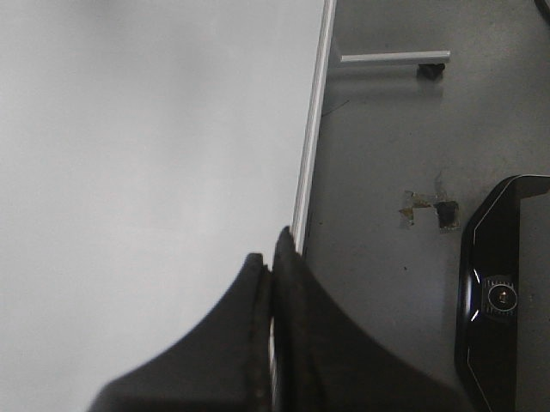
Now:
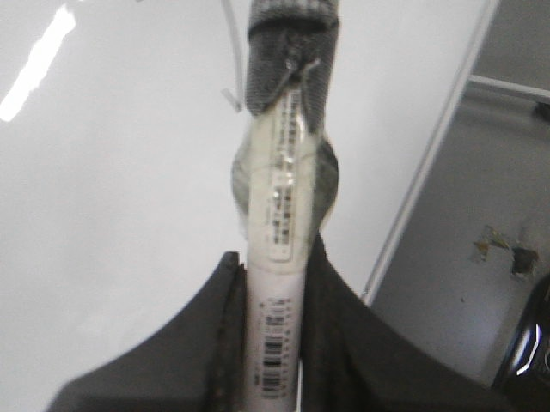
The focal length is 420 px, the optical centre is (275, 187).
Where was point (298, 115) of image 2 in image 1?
moved
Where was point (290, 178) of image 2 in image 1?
moved
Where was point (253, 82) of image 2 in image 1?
moved
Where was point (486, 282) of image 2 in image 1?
[421, 244]
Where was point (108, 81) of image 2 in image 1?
out of view
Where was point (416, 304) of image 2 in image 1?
[365, 286]
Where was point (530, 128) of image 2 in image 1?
[416, 89]
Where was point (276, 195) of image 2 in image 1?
moved
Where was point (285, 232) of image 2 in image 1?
moved
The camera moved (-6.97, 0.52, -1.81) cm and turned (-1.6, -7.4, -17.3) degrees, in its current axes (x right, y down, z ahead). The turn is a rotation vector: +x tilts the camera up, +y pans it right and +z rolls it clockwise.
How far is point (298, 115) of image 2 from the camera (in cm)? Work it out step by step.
Match in image 1: it moved, so can't triangulate
Estimated depth ≈ 8.4 cm
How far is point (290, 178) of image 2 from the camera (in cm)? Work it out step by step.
Match in image 1: it moved, so can't triangulate
Estimated depth ≈ 8.8 cm
